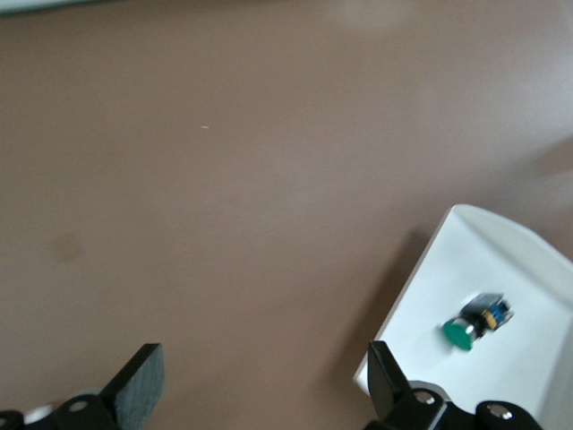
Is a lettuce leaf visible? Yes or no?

No

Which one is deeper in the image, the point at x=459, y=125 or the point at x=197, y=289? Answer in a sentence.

The point at x=459, y=125 is further away.

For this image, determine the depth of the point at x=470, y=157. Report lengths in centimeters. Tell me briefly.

57.7 centimetres or so.

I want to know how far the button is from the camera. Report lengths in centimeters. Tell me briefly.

Depth: 45.7 centimetres.

